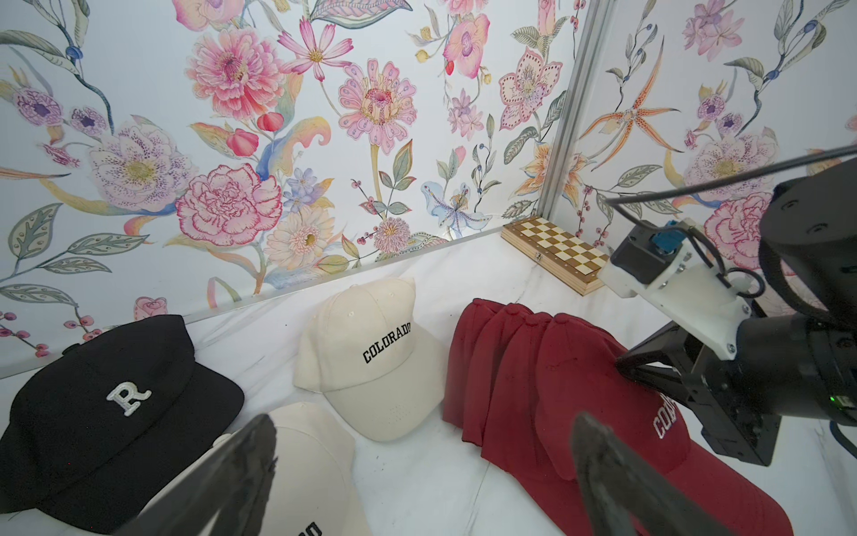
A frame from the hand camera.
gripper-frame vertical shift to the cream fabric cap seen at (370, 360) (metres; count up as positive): -0.207
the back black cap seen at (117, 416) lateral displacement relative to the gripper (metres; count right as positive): -0.336
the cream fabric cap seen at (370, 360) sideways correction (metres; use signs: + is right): -0.073
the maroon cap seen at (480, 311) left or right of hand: right
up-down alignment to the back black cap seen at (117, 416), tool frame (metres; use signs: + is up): -0.202
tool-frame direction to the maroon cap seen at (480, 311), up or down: down
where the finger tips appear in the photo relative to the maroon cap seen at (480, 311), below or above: below
